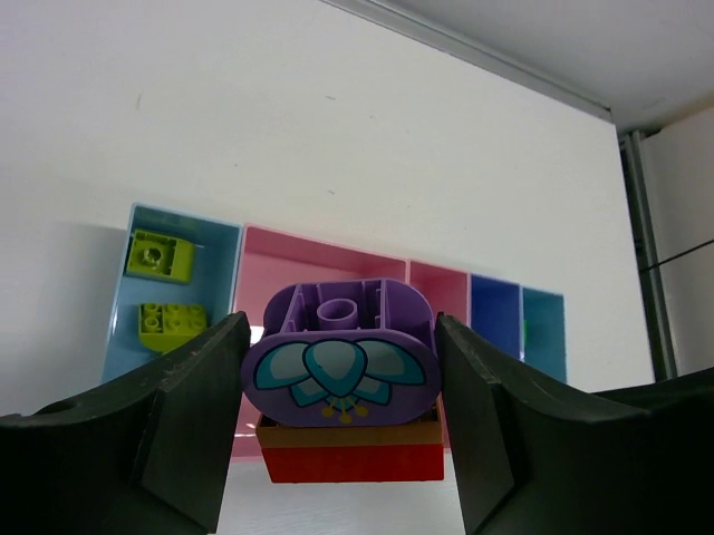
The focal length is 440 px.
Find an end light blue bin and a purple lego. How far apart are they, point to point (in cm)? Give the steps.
End light blue bin: at (212, 287), depth ~ 34.9 cm
Purple lego: at (343, 356), depth ~ 12.9 cm
Offset across the image ~ 11.4 cm
Depth offset = 34.9 - 12.9 = 22.0 cm
Distance = sqrt(offset across the image**2 + depth offset**2) = sqrt(11.4**2 + 22.0**2) = 24.8 cm
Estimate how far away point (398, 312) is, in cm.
14.9
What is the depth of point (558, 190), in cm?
65.8
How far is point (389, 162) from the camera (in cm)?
49.7
